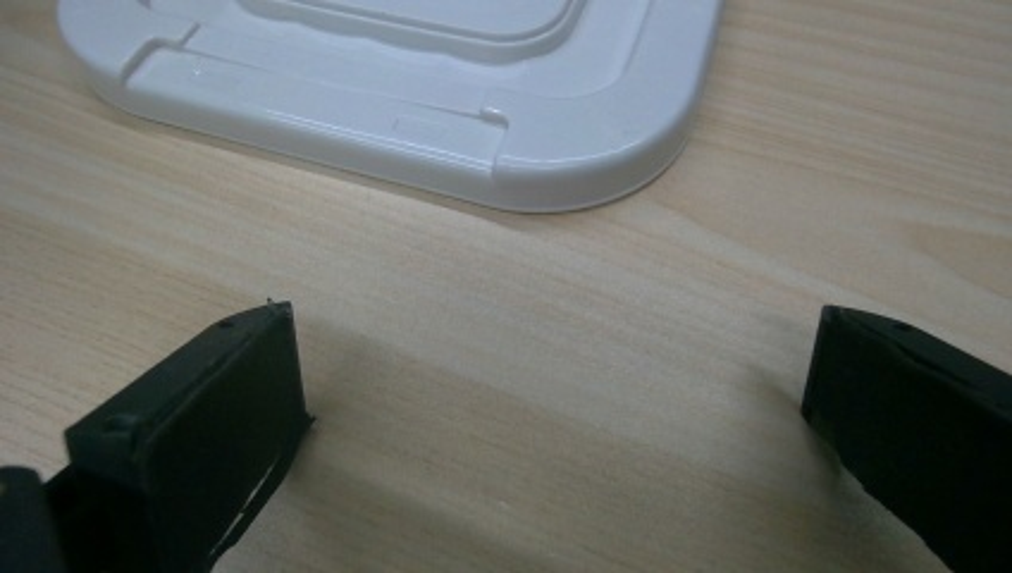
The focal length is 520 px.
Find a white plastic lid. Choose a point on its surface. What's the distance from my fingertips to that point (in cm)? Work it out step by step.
Where the fingertips would meet: at (546, 316), depth: about 11.2 cm
White plastic lid: at (511, 103), depth: about 11.6 cm
Ahead = object depth - fingertip depth = 11.6 - 11.2 = 0.4 cm
Right of the fingertips: about -0.7 cm
Down from the fingertips: about -4.7 cm
Straight-line distance = sqrt(ahead^2 + right^2 + down^2) = sqrt(0.4^2 + (-0.7)^2 + (-4.7)^2) = 4.8 cm
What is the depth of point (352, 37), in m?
0.135
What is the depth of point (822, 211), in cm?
11.7
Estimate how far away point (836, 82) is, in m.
0.136
